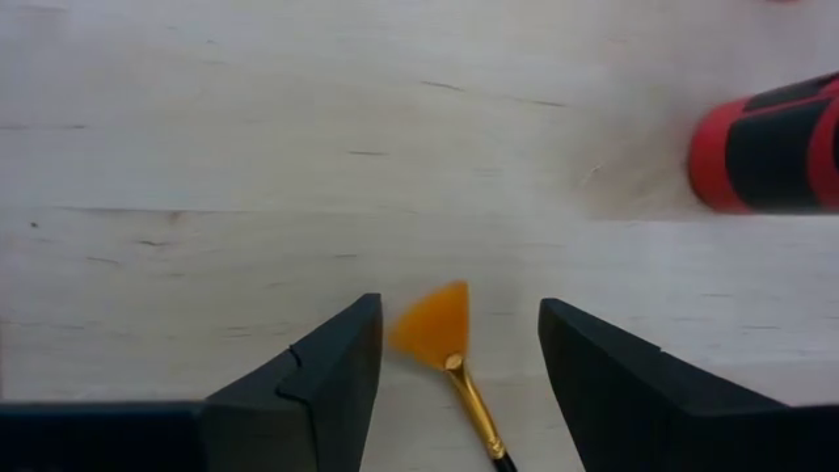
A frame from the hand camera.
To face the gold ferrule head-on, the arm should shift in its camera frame down.
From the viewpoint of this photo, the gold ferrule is 100 millimeters away.
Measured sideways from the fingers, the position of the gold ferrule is 7 millimeters to the right.
